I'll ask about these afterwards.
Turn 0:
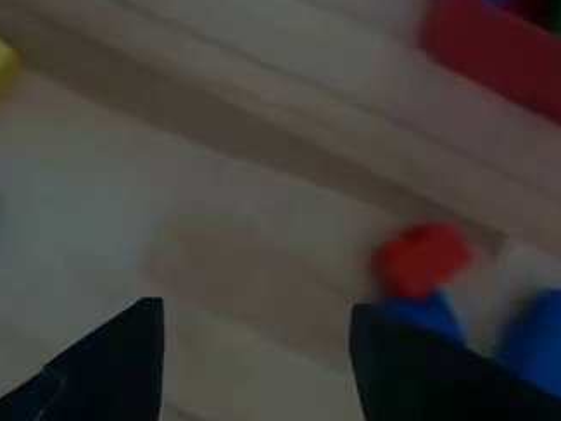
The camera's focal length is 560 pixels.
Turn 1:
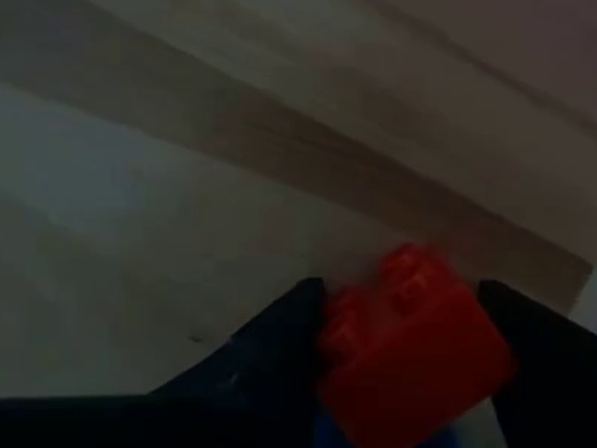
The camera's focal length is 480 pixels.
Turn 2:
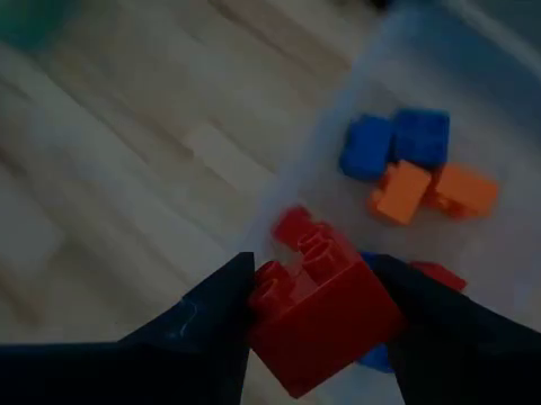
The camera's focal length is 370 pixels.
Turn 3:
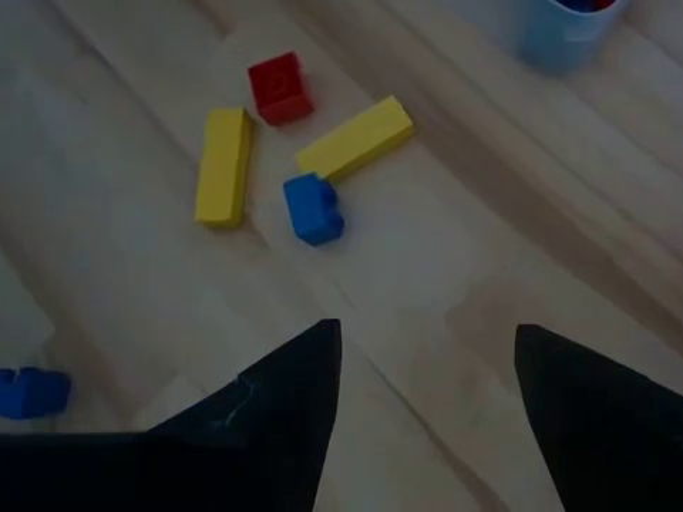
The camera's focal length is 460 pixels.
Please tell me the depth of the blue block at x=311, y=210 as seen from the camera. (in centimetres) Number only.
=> 25.6
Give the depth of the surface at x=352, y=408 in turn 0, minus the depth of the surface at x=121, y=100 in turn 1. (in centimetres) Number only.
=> 15.7
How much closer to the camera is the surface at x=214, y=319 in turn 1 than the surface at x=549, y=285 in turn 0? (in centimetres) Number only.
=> 16.7
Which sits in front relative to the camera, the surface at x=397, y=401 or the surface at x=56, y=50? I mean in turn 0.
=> surface at x=397, y=401
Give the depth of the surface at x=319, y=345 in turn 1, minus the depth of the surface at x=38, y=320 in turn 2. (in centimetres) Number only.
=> -16.1
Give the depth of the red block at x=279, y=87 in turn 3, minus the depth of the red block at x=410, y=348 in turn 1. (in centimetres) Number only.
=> 21.3
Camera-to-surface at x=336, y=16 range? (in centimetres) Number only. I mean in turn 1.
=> 9.6
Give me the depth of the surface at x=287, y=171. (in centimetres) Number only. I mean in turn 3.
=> 29.9
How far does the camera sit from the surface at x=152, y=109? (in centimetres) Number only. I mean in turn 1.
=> 10.3
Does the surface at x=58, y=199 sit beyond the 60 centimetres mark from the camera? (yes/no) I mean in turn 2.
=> No
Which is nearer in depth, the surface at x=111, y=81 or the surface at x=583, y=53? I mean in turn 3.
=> surface at x=583, y=53
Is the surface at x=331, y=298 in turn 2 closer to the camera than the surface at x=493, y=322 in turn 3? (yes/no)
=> Yes
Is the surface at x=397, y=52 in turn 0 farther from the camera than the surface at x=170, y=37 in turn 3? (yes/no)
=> No
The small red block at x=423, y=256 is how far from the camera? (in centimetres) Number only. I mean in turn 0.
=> 24.0
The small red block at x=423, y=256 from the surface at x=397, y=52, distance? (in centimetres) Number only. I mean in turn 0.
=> 10.3
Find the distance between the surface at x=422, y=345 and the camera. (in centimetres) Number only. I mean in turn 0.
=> 8.6
